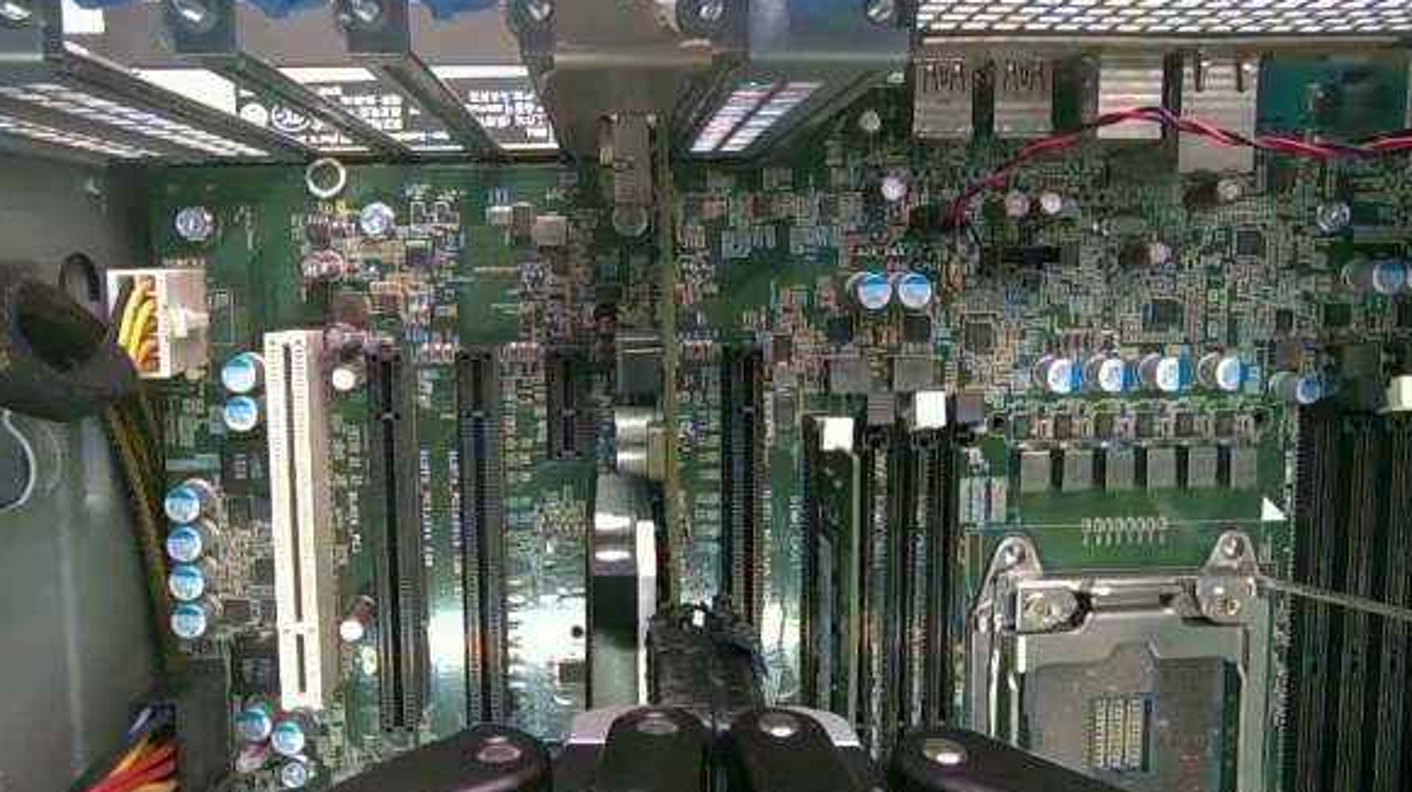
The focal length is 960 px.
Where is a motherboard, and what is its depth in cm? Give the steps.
Position in the image: (980, 457)
Endpoints: (167, 437), (1306, 467)
Span in the image = sqrt((1306 - 167)^2 + (467 - 437)^2) = 1139 px
Physical span ≈ 27.9 cm
Distance = focal length * physical span / span in the image = 960 * 27.9 / 1139 = 23.5 cm
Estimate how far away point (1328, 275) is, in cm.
23.3
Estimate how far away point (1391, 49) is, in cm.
20.0
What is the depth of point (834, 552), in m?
0.224
